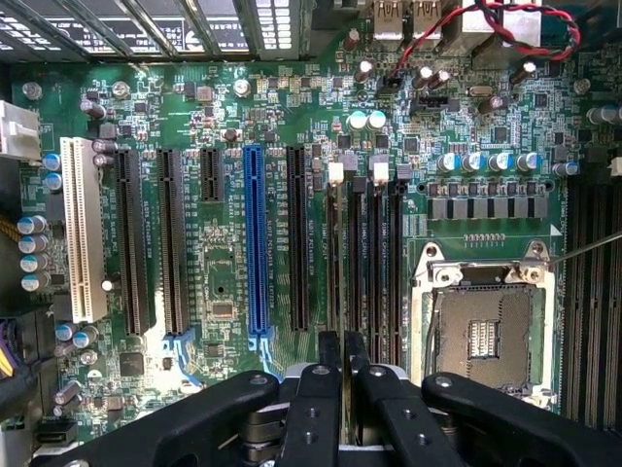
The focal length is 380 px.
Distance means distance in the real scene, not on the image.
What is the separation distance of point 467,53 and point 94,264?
0.680 ft

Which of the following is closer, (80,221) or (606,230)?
(80,221)

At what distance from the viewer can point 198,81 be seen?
0.186 meters

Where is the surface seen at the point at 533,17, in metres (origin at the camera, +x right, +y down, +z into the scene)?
(0.095, -0.093, 0.160)

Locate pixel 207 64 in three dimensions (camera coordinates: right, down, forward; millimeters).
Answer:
(-50, -85, 186)

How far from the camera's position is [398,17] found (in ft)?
0.561

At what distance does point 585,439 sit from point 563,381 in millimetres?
156

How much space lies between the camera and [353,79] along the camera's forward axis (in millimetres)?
189

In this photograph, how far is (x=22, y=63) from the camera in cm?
18.1

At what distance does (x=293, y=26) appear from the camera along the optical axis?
0.500 feet

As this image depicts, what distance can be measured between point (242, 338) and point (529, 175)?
0.557 feet

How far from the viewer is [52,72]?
183mm

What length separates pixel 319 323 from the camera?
0.648ft

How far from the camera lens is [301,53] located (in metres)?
0.181

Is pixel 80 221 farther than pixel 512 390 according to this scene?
No

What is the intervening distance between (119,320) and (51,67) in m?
0.128
